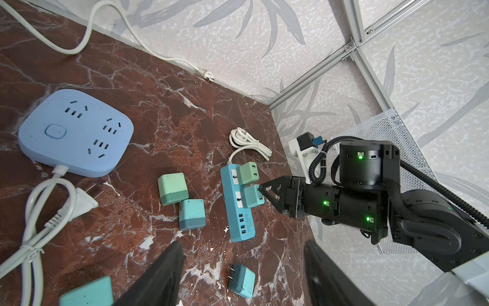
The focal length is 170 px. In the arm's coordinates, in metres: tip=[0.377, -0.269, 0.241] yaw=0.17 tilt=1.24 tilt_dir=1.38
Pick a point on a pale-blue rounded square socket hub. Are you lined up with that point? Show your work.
Pale-blue rounded square socket hub: at (74, 132)
Where the gripper would land if lowered vertically: (115, 272)
Offset right in the picture ~ -0.108 m
Offset up in the picture ~ 0.136 m
Picture right, in the arm's axes = (cos(yaw), sin(yaw)) = (cos(0.17), sin(0.17)) = (0.986, 0.169)
Picture up, in the arm's axes = (-sin(yaw), cos(yaw)) = (-0.169, 0.986)
Move = offset right * picture right + offset up * picture up = -0.108 * (0.986, 0.169) + 0.136 * (-0.169, 0.986) = (-0.129, 0.116) m
New position = tip + move = (0.377, -0.269) + (-0.129, 0.116) = (0.248, -0.153) m
Distance to move = sqrt((-0.129)**2 + 0.116**2) = 0.173 m
Lined up (within 0.02 m)? 0.173 >= 0.02, so no
